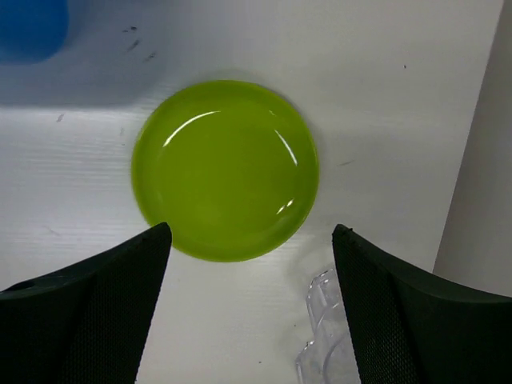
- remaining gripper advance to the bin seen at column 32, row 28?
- 139 millimetres
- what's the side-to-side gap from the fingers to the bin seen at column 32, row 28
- Left by 153 millimetres
